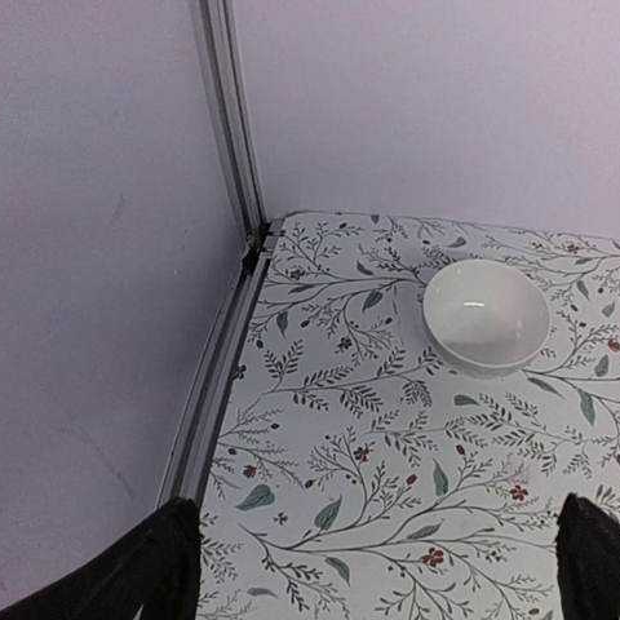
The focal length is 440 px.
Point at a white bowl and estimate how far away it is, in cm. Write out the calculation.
Location: (485, 314)
Endpoints: (451, 355), (520, 271)
Span in pixels = sqrt((520 - 451)^2 + (355 - 271)^2) = 109 px
True span: about 10.4 cm
Distance = focal length * true span / span in pixels = 440 * 10.4 / 109 = 42.0 cm
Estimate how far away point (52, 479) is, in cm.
22.1
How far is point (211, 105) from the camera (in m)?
0.409
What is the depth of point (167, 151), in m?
0.349
